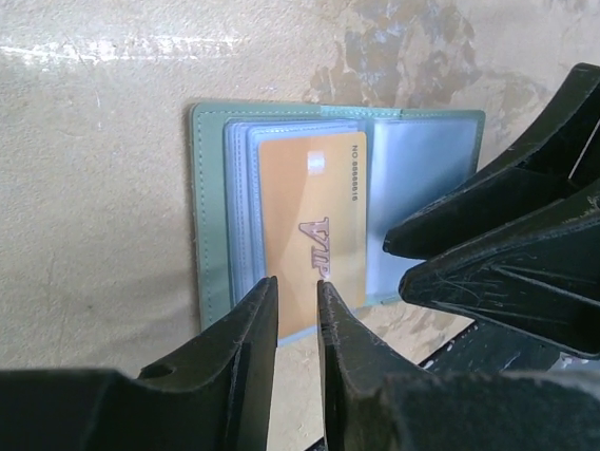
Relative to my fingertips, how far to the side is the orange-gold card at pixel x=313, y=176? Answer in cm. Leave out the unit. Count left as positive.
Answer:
-0.6
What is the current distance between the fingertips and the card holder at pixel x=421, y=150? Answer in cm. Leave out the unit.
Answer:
10.5
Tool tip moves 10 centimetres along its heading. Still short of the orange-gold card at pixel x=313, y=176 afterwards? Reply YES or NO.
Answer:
NO.
